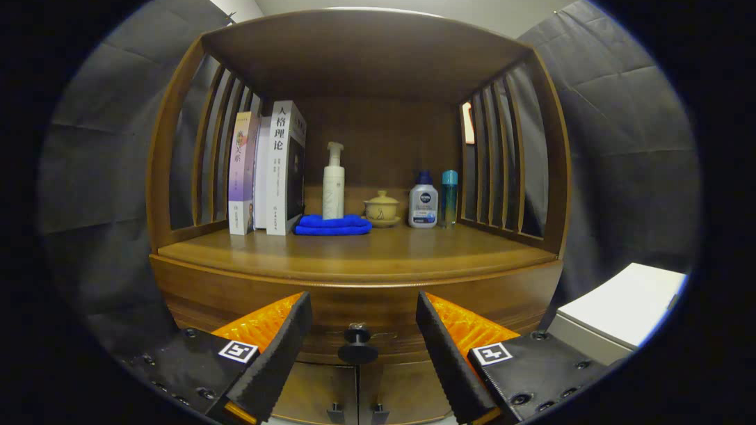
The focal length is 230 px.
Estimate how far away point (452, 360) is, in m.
0.07
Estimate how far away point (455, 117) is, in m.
0.53
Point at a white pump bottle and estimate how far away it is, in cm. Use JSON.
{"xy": [334, 171], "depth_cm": 42.4}
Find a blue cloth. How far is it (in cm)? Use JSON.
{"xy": [349, 225], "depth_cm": 38.4}
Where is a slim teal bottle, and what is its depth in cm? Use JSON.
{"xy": [448, 178], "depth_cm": 45.3}
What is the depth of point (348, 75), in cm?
39.1
